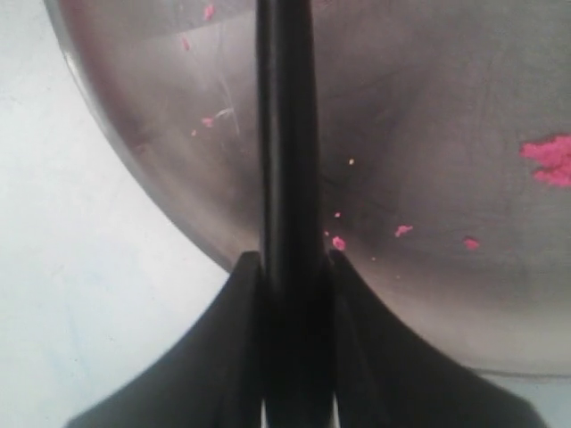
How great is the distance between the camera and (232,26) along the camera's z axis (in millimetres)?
116

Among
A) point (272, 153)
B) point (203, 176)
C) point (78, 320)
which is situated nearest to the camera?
point (272, 153)

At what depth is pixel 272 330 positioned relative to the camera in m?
0.101

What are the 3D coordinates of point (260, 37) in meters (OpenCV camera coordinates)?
(-0.006, -0.037, 0.105)

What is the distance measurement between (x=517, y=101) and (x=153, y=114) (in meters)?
0.095

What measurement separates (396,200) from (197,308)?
0.069 meters

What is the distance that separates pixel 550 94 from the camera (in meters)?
0.112

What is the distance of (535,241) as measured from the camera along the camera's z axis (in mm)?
120

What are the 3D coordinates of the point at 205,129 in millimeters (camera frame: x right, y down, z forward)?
(-22, -18, 122)

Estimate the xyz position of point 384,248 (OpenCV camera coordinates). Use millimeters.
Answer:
(29, 15, 125)

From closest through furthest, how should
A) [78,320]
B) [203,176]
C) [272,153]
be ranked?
[272,153] < [203,176] < [78,320]

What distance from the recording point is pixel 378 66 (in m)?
0.115

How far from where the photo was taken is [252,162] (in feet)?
0.404

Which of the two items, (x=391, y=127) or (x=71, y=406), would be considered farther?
(x=71, y=406)

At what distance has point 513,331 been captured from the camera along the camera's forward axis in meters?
0.120

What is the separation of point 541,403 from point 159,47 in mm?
149

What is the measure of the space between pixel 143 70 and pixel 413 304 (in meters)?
0.098

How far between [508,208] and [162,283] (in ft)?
0.336

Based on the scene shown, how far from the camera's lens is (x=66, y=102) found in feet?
0.423

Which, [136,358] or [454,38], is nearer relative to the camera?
[454,38]

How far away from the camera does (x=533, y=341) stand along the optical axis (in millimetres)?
119

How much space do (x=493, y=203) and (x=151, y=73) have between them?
99 mm

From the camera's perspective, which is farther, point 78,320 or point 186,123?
point 78,320
